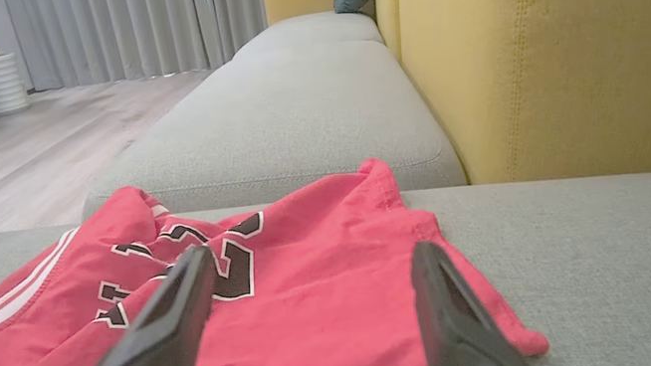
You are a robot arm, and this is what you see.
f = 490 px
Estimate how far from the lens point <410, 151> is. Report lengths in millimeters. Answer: 682 millimeters
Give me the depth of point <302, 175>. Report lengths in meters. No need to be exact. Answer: 0.66 meters
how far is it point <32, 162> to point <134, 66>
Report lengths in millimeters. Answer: 1980 millimeters
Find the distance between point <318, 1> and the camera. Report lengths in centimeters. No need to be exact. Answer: 276 centimeters
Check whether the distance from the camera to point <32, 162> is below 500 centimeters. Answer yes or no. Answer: Yes
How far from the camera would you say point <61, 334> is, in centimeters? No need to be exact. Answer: 29 centimeters
